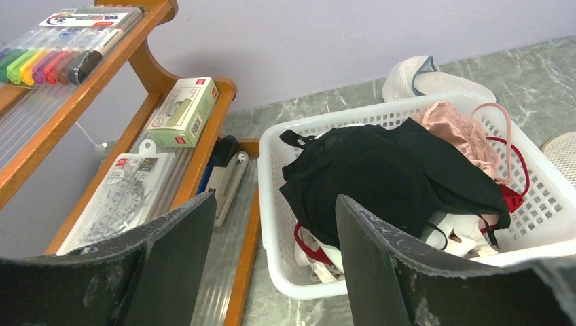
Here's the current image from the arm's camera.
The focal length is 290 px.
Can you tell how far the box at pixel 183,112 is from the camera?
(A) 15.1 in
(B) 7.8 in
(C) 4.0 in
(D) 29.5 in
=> (A)
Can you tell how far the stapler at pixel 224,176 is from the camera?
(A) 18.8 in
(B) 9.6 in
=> (A)
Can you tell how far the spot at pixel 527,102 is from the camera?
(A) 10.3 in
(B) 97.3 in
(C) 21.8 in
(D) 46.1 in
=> (C)
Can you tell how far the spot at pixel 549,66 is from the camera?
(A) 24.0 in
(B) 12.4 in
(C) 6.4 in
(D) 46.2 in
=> (A)
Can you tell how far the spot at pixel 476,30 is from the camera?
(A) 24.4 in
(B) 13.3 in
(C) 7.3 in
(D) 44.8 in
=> (A)
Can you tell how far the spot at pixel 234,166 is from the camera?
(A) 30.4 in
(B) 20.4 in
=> (B)
